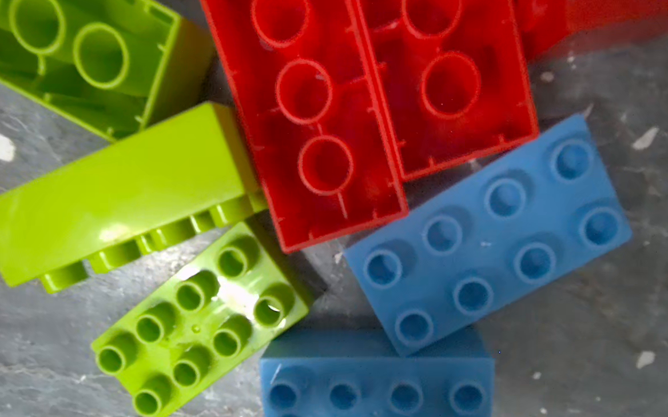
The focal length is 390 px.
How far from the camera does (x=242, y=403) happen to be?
0.13 m

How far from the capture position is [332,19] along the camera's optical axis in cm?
9.5

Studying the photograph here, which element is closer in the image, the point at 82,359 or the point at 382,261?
the point at 382,261

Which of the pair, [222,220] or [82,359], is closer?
[222,220]

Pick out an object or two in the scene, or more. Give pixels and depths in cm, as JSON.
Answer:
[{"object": "loose blue brick", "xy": [375, 400], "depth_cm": 10.0}]

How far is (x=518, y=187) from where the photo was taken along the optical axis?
85 millimetres

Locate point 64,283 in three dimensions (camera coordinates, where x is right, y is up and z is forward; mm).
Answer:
(-66, -18, 100)

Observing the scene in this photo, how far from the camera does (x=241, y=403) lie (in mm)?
128

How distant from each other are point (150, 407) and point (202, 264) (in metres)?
0.05

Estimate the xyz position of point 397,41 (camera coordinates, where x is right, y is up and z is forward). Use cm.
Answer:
(1.5, 3.6, 9.2)

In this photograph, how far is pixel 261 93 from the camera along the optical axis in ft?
0.31

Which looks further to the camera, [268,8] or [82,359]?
[82,359]

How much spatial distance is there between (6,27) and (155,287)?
0.07 m

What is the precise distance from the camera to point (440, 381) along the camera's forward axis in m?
0.10

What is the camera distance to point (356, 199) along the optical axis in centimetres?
9.9

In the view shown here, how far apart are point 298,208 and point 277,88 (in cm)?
2.6

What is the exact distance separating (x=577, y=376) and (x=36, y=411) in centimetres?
18.4

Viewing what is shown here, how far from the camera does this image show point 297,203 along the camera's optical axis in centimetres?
9.8
